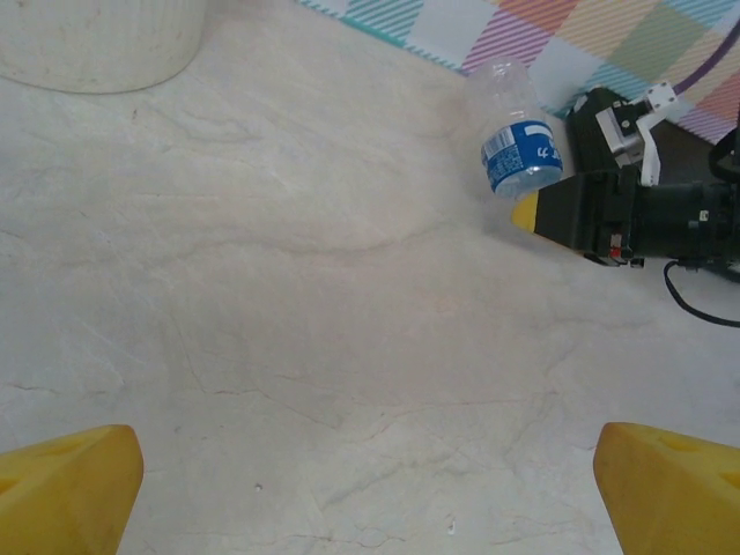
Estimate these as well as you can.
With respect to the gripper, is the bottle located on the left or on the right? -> right
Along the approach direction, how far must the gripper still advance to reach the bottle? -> 353 mm
